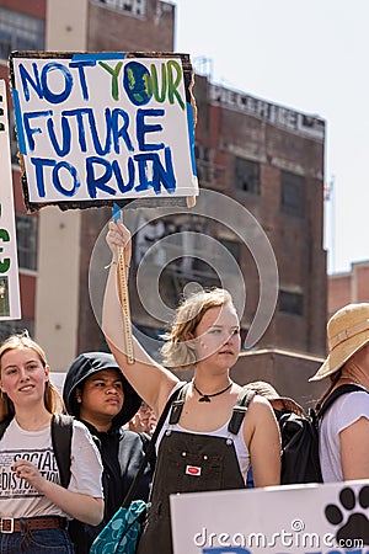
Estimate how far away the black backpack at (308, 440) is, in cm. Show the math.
Edges: (368, 392), (282, 483)
Real size ≈ 42.2 cm
Apparent size = √((368 - 282)² + (483 - 392)²) = 125 px
Focal length ≈ 1810 px
Distance = focal length · real size / apparent size = 1810 · 42.2 / 125 = 611.1 cm
